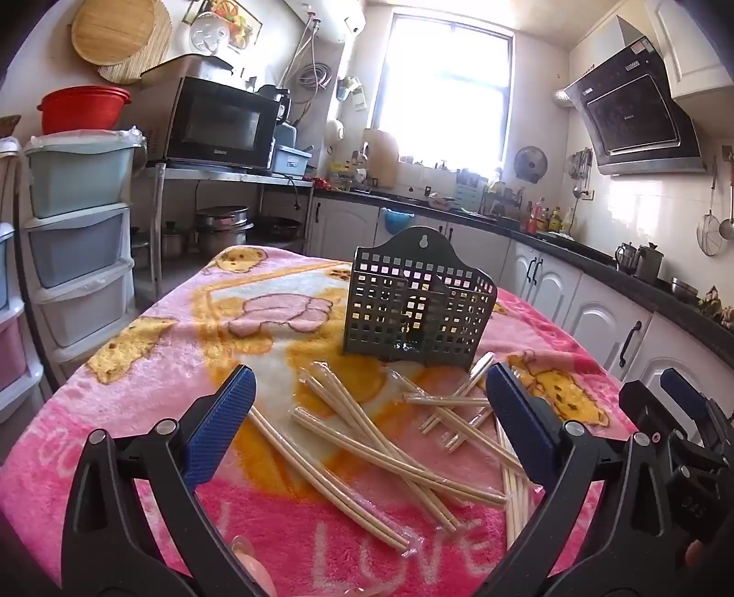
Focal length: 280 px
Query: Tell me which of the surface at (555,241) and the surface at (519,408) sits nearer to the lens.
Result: In the depth comparison of the surface at (555,241) and the surface at (519,408), the closer one is the surface at (519,408).
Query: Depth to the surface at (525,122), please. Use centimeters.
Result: Seen from the camera, the surface at (525,122) lies at a depth of 174.6 cm.
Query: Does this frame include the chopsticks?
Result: Yep
